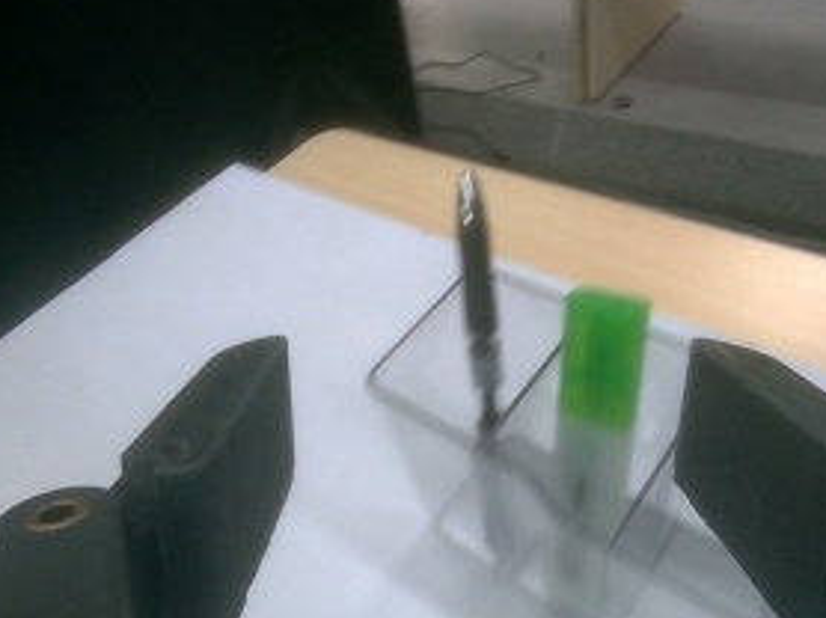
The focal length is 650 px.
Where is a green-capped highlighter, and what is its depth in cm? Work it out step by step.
Pixel: (604, 316)
Endpoints: (558, 450), (629, 455)
Size in pixels = √((629 − 558)² + (455 − 450)²) = 71 px
Real size ≈ 2.2 cm
Distance = focal length × real size ÷ size in pixels = 650 × 2.2 ÷ 71 = 20.1 cm
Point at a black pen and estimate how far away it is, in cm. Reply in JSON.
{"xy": [473, 233], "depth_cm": 21.2}
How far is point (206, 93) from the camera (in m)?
1.158
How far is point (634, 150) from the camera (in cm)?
153.6
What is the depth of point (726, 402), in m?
0.088
